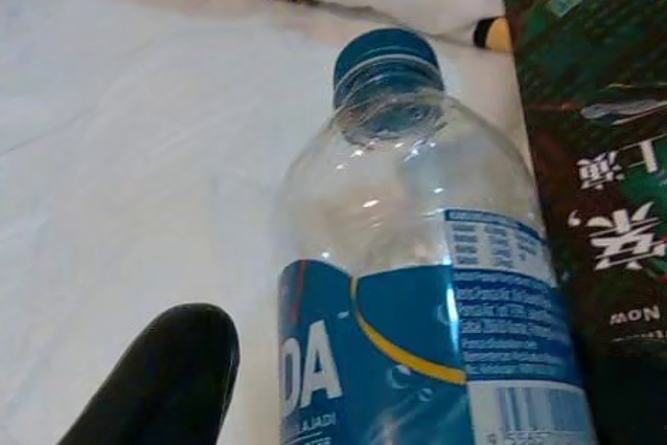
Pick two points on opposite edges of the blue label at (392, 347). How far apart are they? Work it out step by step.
True span ≈ 5.3 cm
Edges: (279, 359), (566, 329)
Span in the image = √((566 - 279)² + (359 - 329)²) = 289 px
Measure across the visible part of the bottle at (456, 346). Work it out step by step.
True span ≈ 5.3 cm
Edges: (280, 371), (566, 332)
Span in the image = √((566 - 280)² + (371 - 332)²) = 289 px
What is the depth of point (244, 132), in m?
0.22
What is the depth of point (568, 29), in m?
0.14
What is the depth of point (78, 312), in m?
0.20
